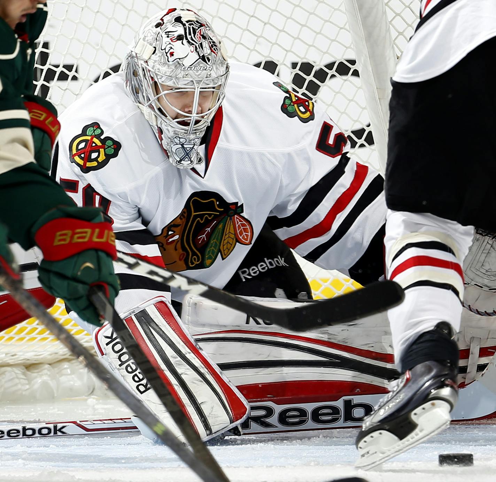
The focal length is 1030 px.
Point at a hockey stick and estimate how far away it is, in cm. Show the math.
Position in the image: (281, 317)
Endpoints: (114, 261), (398, 303)
Size in the image = √((398 - 114)² + (303 - 261)²) = 287 px
Actual size ≈ 58.5 cm
Distance = focal length · actual size / size in the image = 1030 · 58.5 / 287 = 209.9 cm
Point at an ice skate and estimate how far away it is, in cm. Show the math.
Position in the image: (409, 413)
Endpoints: (356, 466), (453, 368)
Size in the image = √((453 - 356)² + (466 - 368)²) = 138 px
Actual size ≈ 26.6 cm
Distance = focal length · actual size / size in the image = 1030 · 26.6 / 138 = 198.5 cm
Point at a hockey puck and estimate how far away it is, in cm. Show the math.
Position in the image: (456, 459)
Endpoints: (439, 459), (473, 460)
Size in the image = √((473 - 439)² + (460 - 459)²) = 34 px
Actual size ≈ 6.9 cm
Distance = focal length · actual size / size in the image = 1030 · 6.9 / 34 = 209.0 cm
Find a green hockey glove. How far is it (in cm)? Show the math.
Position in the image: (77, 257)
Endpoints: (65, 206), (93, 324)
Size in the image = √((93 - 65)² + (324 - 206)²) = 121 px
Actual size ≈ 22.5 cm
Distance = focal length · actual size / size in the image = 1030 · 22.5 / 121 = 191.5 cm
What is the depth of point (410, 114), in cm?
218.1
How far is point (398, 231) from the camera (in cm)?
228.3
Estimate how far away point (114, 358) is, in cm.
254.1
